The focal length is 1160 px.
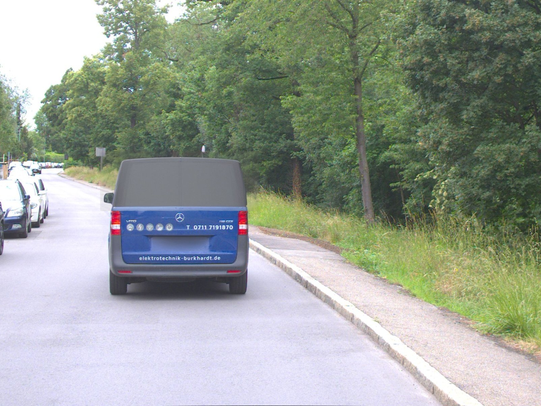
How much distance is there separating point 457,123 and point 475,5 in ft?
7.86

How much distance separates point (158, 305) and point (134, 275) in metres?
2.48

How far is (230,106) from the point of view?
74.5m

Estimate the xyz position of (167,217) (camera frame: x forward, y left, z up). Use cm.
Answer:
(1441, 128, -18)

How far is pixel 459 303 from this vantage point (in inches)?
568

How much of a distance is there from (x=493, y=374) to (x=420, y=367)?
1.88ft

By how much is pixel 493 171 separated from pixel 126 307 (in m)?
10.0

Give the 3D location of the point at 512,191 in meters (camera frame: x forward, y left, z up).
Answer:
(20.84, -4.34, 0.21)

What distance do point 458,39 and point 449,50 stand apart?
25 centimetres

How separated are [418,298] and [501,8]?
7.84 meters

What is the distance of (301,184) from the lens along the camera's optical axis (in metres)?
68.2

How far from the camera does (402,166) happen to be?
142ft

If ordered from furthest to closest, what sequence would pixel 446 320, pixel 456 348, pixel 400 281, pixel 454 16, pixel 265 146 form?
1. pixel 265 146
2. pixel 454 16
3. pixel 400 281
4. pixel 446 320
5. pixel 456 348

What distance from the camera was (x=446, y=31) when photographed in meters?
21.1

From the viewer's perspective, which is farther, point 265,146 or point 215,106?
point 215,106

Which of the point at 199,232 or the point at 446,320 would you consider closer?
the point at 446,320

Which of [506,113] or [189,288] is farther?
[506,113]

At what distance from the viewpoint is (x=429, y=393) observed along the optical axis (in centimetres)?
772

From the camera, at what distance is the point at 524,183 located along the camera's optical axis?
2069 centimetres

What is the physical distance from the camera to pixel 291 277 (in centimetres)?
1791

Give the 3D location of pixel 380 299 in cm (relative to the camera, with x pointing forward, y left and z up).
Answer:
(1375, -131, -114)

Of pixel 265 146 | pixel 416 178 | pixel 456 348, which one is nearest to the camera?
pixel 456 348

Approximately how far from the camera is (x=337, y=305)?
45.1 feet
